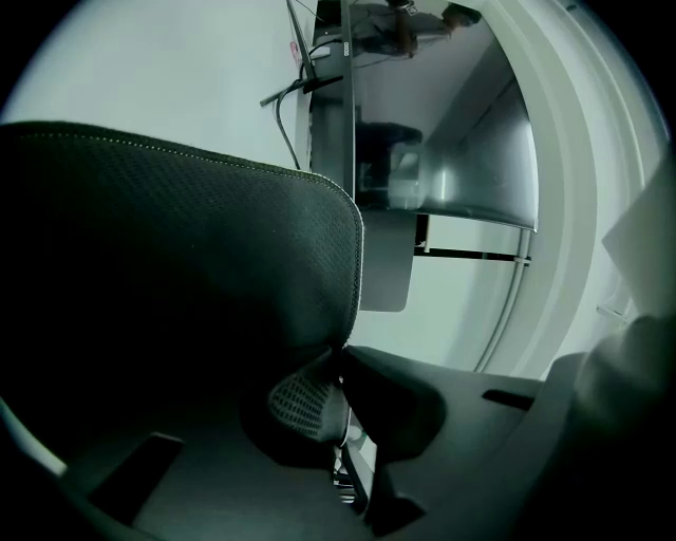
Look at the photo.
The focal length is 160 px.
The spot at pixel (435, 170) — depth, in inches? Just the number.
7.6
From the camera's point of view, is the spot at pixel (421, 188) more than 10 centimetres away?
Yes.
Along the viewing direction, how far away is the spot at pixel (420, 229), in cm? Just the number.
62.6
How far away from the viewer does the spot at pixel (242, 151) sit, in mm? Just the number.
146
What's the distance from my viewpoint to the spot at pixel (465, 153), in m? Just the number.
0.175
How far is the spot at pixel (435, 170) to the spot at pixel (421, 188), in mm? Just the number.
36
